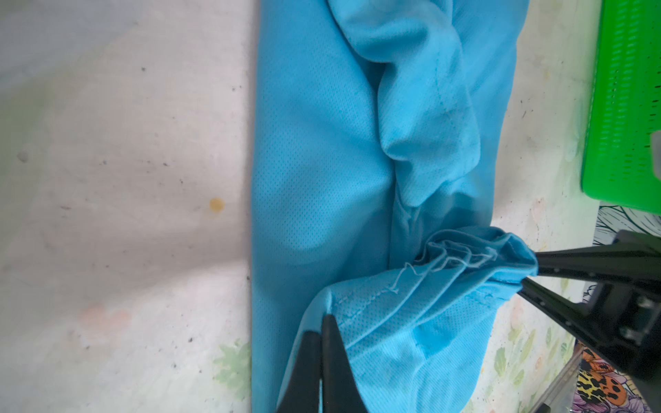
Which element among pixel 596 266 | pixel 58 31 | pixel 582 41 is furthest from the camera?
pixel 582 41

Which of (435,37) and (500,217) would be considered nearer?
(435,37)

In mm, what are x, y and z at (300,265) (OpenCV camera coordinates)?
(-11, 31, 115)

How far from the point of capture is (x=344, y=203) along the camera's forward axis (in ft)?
0.383

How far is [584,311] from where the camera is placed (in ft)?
0.527

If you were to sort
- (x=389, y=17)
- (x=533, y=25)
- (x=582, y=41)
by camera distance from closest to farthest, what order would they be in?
(x=389, y=17) → (x=533, y=25) → (x=582, y=41)

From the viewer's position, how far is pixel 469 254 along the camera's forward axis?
139 mm

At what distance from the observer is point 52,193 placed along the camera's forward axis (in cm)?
8.1

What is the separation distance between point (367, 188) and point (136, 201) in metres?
0.102

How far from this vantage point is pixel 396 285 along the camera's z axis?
118mm

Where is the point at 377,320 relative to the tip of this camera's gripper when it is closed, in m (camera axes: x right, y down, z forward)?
(0.026, 0.002, 0.014)

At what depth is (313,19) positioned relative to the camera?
0.104 meters

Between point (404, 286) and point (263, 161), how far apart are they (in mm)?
90

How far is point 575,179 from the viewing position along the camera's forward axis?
346 mm

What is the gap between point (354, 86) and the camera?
11.3 centimetres

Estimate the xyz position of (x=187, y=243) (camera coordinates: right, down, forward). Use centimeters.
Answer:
(-6.0, 1.8, 10.3)

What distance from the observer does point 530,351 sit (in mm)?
349

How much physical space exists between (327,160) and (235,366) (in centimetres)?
11.1

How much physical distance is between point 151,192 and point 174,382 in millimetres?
84

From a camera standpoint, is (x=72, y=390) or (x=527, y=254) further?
(x=527, y=254)

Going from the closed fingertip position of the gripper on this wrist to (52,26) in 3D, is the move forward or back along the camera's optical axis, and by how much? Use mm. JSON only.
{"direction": "back", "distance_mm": 18}

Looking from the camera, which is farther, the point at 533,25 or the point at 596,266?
the point at 533,25

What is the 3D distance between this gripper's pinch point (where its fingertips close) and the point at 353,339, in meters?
0.019

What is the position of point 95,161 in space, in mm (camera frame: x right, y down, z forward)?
(-83, -13, 85)

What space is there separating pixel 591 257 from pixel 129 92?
0.261 metres

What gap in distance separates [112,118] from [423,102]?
5.34 inches

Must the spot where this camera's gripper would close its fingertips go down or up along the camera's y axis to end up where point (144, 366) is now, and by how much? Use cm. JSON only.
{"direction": "down", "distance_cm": 1.8}
